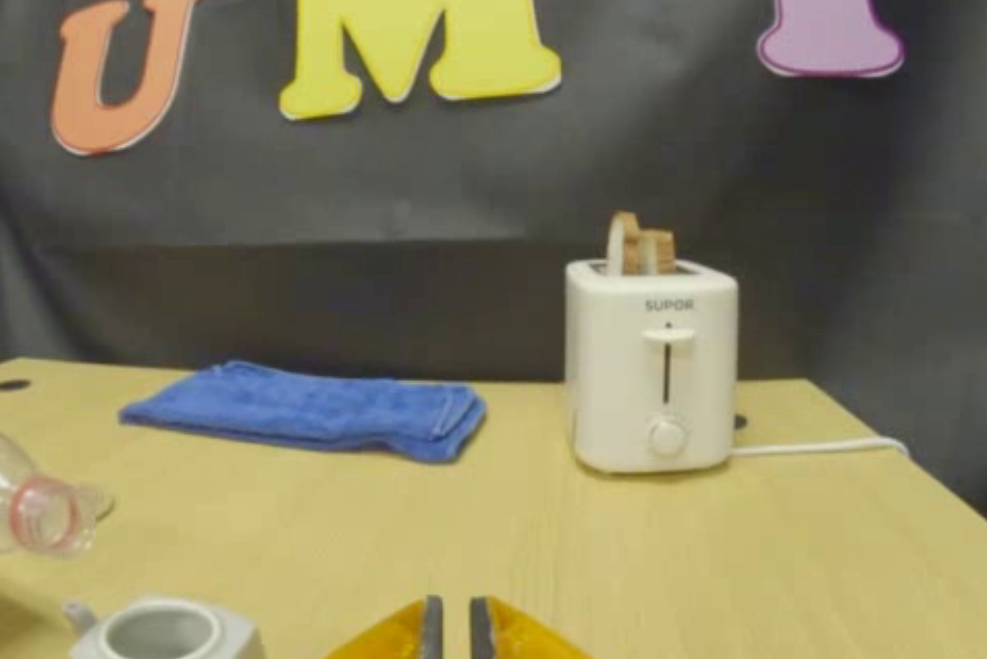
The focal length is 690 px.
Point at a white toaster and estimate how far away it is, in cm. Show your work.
Location: (651, 362)
Opposite edges: (566, 366), (734, 366)
Span in the image = 734 - 566 = 168 px
Real span ≈ 12.8 cm
Distance = focal length * real span / span in the image = 690 * 12.8 / 168 = 52.6 cm
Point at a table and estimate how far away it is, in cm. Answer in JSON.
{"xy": [794, 628], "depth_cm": 28.0}
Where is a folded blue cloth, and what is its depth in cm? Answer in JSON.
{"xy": [306, 404], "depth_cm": 66.4}
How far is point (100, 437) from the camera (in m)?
0.618
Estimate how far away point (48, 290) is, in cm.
106.7
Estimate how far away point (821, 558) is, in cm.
34.6
